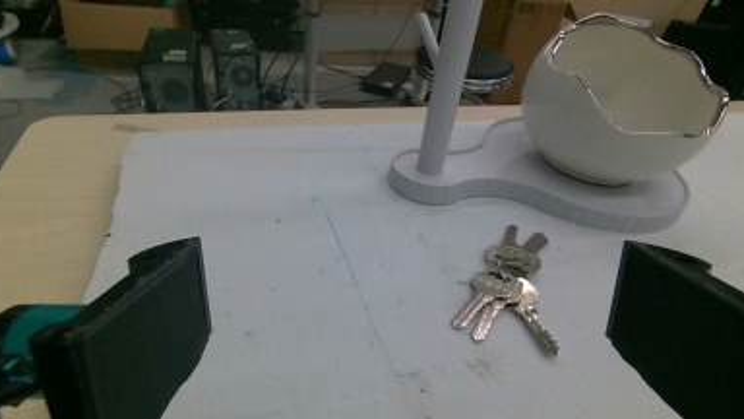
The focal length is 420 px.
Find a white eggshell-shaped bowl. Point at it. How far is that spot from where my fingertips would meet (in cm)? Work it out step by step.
Where the fingertips would meet: at (402, 260), depth ≈ 11.4 cm
White eggshell-shaped bowl: at (622, 96), depth ≈ 35.8 cm
Forward = object depth - fingertip depth = 35.8 - 11.4 = 24.4 cm
Right of the fingertips ≈ 21.1 cm
Down from the fingertips ≈ -12.5 cm
Distance = √(forward² + right² + down²) = √(24.4² + 21.1² + (-12.5)²) = 34.6 cm
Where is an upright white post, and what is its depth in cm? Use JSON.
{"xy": [450, 88], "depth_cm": 27.6}
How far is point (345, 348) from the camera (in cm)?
20.3
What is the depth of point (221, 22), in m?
2.565
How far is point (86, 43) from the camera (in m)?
2.076
